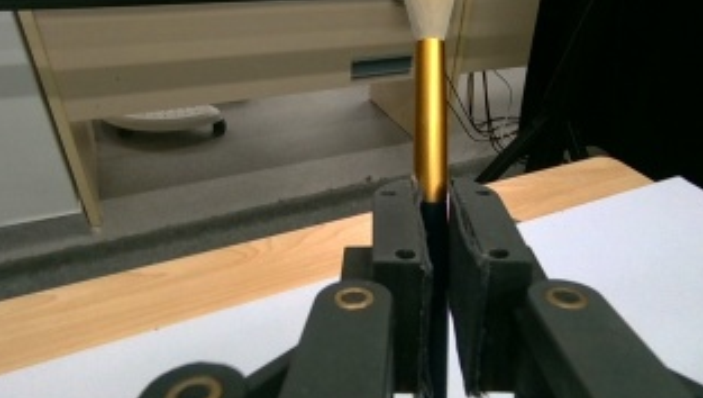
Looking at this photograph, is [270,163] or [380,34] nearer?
[380,34]

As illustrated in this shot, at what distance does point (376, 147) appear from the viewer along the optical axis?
1870 millimetres

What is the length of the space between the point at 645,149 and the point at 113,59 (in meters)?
1.42

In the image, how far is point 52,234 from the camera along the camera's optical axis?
1.38 m

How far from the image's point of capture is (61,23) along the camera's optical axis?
1.15m

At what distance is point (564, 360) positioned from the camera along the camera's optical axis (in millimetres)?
56

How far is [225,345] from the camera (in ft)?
1.17

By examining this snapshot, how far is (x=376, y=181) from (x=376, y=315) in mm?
1606

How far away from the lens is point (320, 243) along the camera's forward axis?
0.48 meters

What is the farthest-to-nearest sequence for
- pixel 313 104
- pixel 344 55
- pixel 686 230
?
pixel 313 104, pixel 344 55, pixel 686 230

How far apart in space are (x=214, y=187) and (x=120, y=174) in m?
0.33

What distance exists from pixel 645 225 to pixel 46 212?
1.40 metres

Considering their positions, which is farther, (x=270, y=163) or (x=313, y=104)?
(x=313, y=104)

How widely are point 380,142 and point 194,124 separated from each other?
27.14 inches

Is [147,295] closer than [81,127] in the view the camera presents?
Yes

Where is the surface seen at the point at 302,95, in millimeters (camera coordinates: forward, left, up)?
(2236, 221, 471)

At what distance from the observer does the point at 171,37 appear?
1251 millimetres

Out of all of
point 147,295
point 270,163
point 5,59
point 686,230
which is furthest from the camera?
point 270,163

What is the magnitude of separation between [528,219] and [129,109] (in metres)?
1.14

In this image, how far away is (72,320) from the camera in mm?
397

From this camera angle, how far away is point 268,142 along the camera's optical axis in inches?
73.07

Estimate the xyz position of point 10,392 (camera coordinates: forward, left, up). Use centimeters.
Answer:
(32.2, 21.5, -12.2)

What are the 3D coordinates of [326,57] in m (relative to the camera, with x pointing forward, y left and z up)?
(1.448, 0.071, 0.419)
